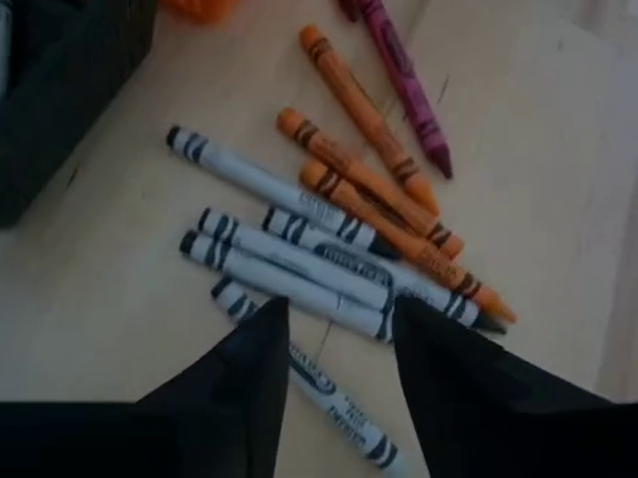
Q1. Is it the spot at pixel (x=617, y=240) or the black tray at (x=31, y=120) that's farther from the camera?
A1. The spot at pixel (x=617, y=240)

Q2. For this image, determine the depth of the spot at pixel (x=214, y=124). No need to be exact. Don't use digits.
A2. Sixteen centimetres

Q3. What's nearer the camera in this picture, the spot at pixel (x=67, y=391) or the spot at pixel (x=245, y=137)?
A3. The spot at pixel (x=67, y=391)

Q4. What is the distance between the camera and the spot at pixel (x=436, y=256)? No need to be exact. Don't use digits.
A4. Fifteen centimetres

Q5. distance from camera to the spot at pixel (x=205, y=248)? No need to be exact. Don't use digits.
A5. Fourteen centimetres

